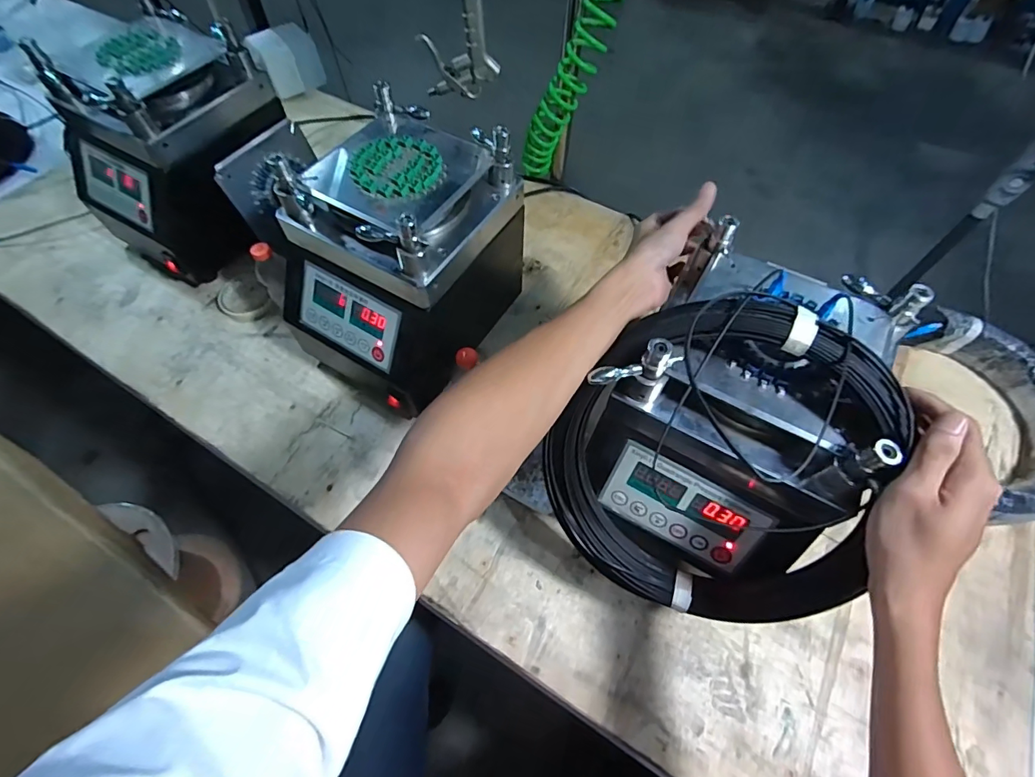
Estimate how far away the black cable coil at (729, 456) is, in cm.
41.3
